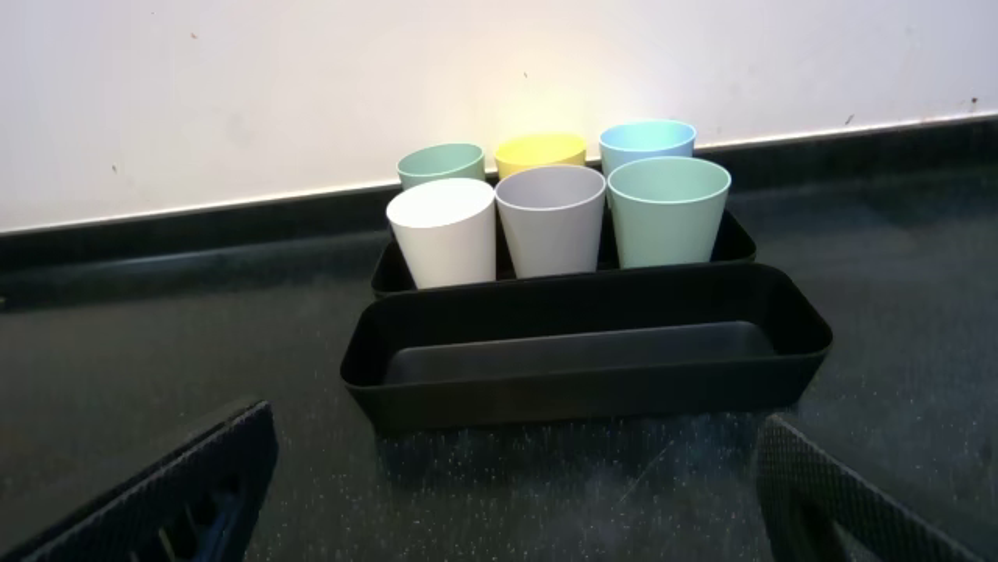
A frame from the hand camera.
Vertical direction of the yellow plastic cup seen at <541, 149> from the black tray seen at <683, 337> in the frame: up
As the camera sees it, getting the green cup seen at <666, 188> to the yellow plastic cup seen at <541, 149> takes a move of 8.1 centimetres to the left, 4.6 centimetres up and 7.1 centimetres forward.
